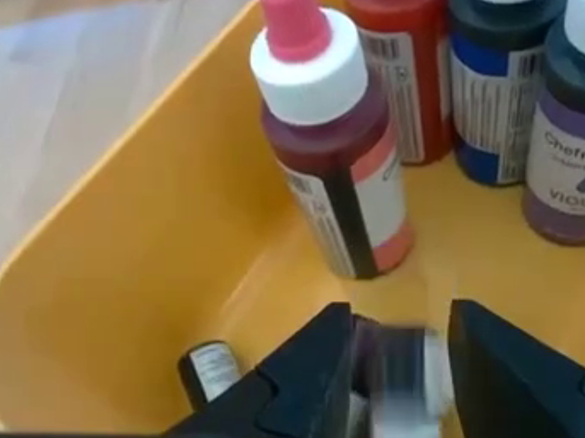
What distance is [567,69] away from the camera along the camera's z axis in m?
0.130

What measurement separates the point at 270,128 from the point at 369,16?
47mm

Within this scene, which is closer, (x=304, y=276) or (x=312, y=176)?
(x=312, y=176)

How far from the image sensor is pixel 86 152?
282 millimetres

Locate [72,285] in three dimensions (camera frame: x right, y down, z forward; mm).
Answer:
(-62, 19, 161)

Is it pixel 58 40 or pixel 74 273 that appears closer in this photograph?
pixel 74 273

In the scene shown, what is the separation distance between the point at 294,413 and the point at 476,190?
0.533ft

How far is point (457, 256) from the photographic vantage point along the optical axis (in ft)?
0.638

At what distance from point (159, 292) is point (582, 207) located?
13.8 centimetres

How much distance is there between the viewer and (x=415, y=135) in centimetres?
20.1

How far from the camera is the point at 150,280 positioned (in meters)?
0.185

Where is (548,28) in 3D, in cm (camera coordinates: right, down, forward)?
(6.7, -5.0, 13.9)

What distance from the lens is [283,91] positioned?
0.433 feet

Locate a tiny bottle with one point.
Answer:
(393, 411)

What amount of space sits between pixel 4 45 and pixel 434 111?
0.939ft

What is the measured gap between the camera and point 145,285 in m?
0.183

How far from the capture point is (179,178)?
182 millimetres

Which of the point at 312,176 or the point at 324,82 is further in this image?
the point at 312,176
